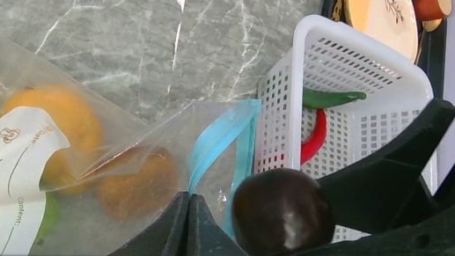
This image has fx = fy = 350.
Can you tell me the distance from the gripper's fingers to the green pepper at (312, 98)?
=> 34.5 cm
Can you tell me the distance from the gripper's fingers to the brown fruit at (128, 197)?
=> 16.5 cm
